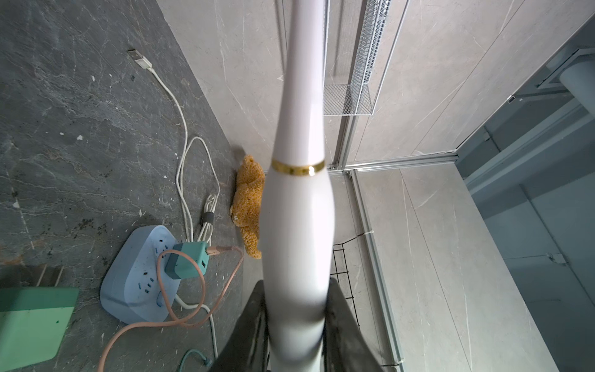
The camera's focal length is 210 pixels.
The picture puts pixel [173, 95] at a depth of 390 millimeters.
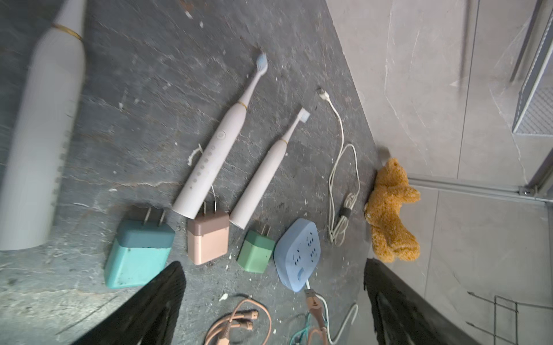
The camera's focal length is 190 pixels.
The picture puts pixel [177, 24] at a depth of 194 millimeters.
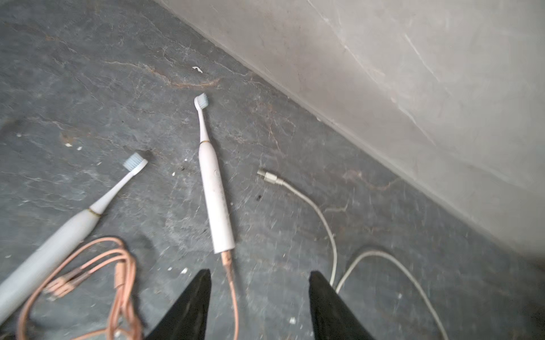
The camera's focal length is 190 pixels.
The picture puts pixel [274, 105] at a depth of 316 millimeters.
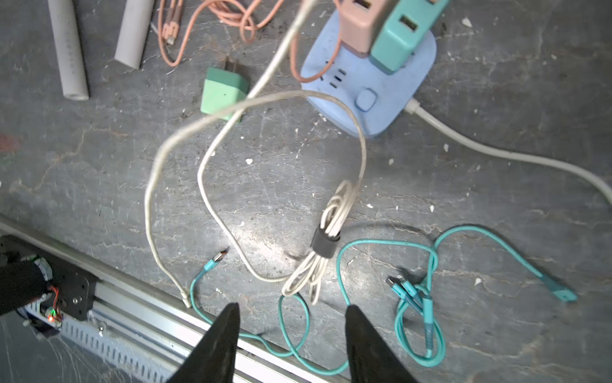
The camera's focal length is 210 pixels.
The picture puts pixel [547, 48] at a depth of 183 millimeters.
